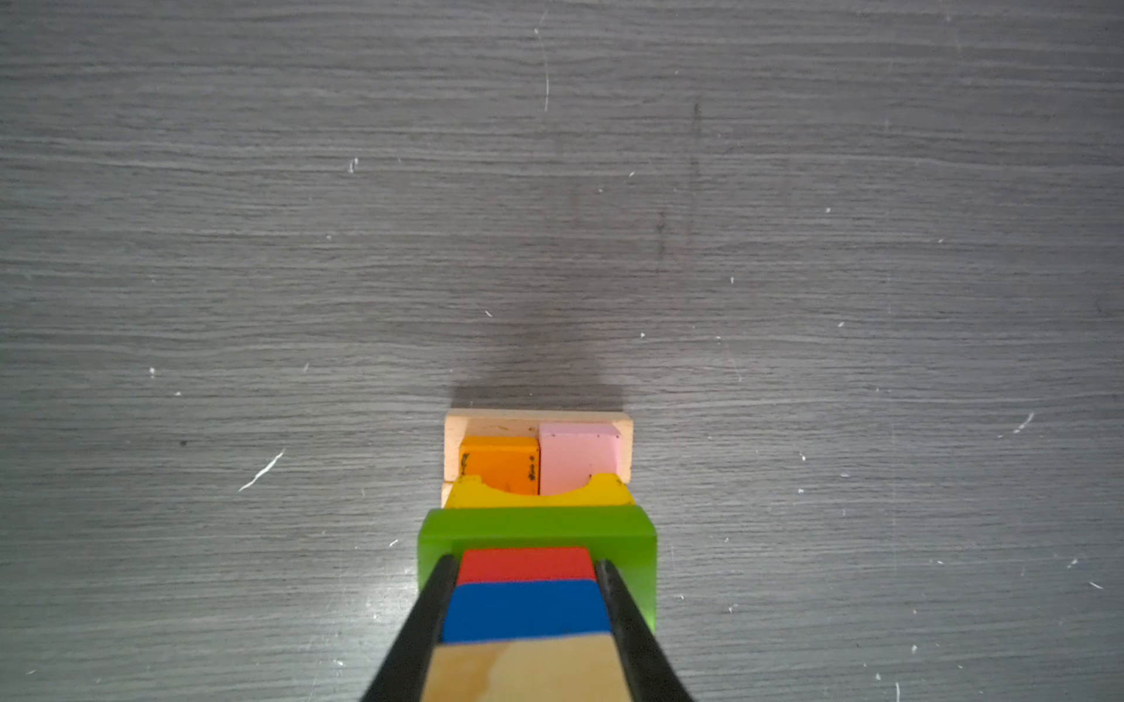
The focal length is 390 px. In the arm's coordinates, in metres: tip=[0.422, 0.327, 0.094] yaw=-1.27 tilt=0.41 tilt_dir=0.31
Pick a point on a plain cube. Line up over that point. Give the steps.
Plain cube: pixel (523, 668)
Spot straight below the gripper: (533, 578)
Offset right in the picture ≈ -0.002 m
Offset up in the picture ≈ 0.005 m, ignoring height (the point only appears below the landing spot because of the viewpoint)
Picture right, in the arm's axes = (cos(yaw), sin(yaw)) = (cos(-1.27), sin(-1.27)) = (0.296, -0.955)
Picture up, in the arm's axes = (-sin(yaw), cos(yaw)) = (0.955, 0.296)
Move = offset right × picture right + offset up × picture up = -0.002 × (0.296, -0.955) + 0.005 × (0.955, 0.296) = (0.004, 0.003) m
New position = tip + move = (0.422, 0.327) + (0.004, 0.003) = (0.426, 0.330) m
Length of the move = √(0.004² + 0.003²) = 0.005 m
Lined up already (within 0.02 m)? 0.005 < 0.02, so yes
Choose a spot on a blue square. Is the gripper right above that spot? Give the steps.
Blue square: pixel (525, 607)
Spot straight below the gripper: (533, 578)
Offset right in the picture ≈ -0.002 m
Offset up in the picture ≈ 0.007 m, ignoring height (the point only appears below the landing spot because of the viewpoint)
Picture right, in the arm's axes = (cos(yaw), sin(yaw)) = (cos(-1.27), sin(-1.27)) = (0.296, -0.955)
Picture up, in the arm's axes = (-sin(yaw), cos(yaw)) = (0.955, 0.296)
Move = offset right × picture right + offset up × picture up = -0.002 × (0.296, -0.955) + 0.007 × (0.955, 0.296) = (0.006, 0.004) m
New position = tip + move = (0.422, 0.327) + (0.006, 0.004) = (0.428, 0.331) m
Length of the move = √(0.006² + 0.004²) = 0.007 m
Lined up (within 0.02 m)? 0.007 < 0.02, so yes
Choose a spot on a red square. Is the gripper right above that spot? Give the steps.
Red square: pixel (525, 571)
Spot straight below the gripper: (533, 578)
Offset right in the picture ≈ -0.002 m
Offset up in the picture ≈ 0.007 m
Picture right, in the arm's axes = (cos(yaw), sin(yaw)) = (cos(-1.27), sin(-1.27)) = (0.296, -0.955)
Picture up, in the arm's axes = (-sin(yaw), cos(yaw)) = (0.955, 0.296)
Move = offset right × picture right + offset up × picture up = -0.002 × (0.296, -0.955) + 0.007 × (0.955, 0.296) = (0.006, 0.004) m
New position = tip + move = (0.422, 0.327) + (0.006, 0.004) = (0.428, 0.331) m
Length of the move = √(0.006² + 0.004²) = 0.007 m
Lined up (within 0.02 m)? 0.007 < 0.02, so yes
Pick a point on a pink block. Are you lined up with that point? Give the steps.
Pink block: pixel (578, 455)
Spot straight below the gripper: (533, 578)
Offset right in the picture ≈ 0.016 m
Offset up in the picture ≈ 0.014 m
Picture right, in the arm's axes = (cos(yaw), sin(yaw)) = (cos(-1.27), sin(-1.27)) = (0.296, -0.955)
Picture up, in the arm's axes = (-sin(yaw), cos(yaw)) = (0.955, 0.296)
Move = offset right × picture right + offset up × picture up = 0.016 × (0.296, -0.955) + 0.014 × (0.955, 0.296) = (0.018, -0.011) m
New position = tip + move = (0.422, 0.327) + (0.018, -0.011) = (0.440, 0.316) m
Length of the move = √(0.018² + (-0.011)²) = 0.021 m
Lined up (within 0.02 m)? 0.021 ≥ 0.02, so no
